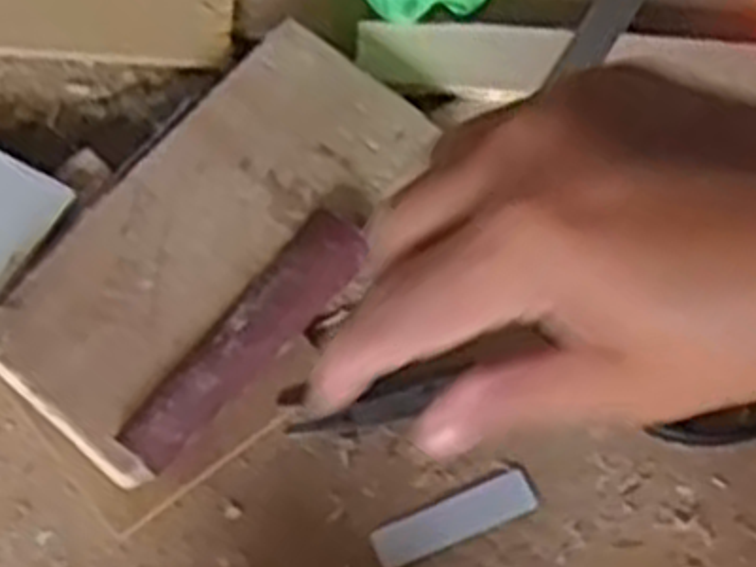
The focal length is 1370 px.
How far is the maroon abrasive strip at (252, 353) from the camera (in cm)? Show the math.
Opposite edges: (354, 222), (139, 461)
Actual size ≈ 9.6 cm
Apparent size = √((354 − 139)² + (461 − 222)²) = 321 px
Depth = focal length × actual size ÷ apparent size = 1370 × 9.6 ÷ 321 = 41.0 cm
